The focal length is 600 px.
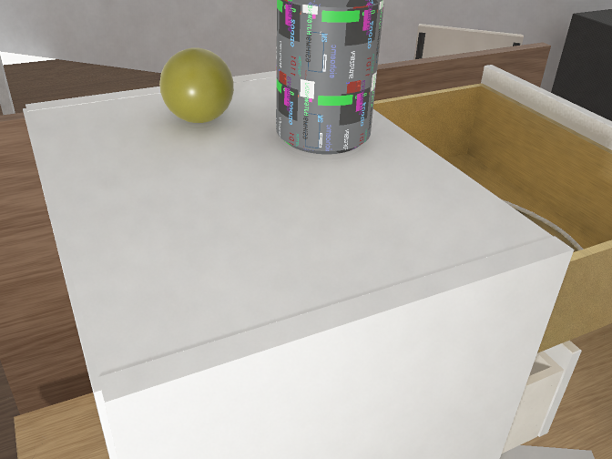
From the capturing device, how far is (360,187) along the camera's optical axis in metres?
0.471

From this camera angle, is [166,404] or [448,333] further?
[448,333]

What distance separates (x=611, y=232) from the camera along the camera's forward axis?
654 millimetres

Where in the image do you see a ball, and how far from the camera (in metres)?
[197,85], 0.514 metres

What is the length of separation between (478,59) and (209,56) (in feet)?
2.031

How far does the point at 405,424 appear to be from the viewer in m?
0.433

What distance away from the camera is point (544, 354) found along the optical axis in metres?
0.587

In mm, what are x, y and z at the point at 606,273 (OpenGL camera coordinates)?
(256, -37, -509)

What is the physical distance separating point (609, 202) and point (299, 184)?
37.8 cm

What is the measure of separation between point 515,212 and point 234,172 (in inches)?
8.68

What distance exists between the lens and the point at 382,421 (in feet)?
1.362

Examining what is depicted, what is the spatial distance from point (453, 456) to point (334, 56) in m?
0.339

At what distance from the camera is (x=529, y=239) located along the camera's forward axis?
0.418 metres

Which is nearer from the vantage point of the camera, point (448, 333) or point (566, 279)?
point (448, 333)

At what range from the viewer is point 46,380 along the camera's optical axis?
0.959 meters

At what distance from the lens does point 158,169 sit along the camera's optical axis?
483mm

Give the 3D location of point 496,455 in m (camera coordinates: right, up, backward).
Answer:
(0.171, -0.203, -0.536)

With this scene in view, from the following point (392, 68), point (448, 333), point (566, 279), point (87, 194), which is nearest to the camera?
point (448, 333)
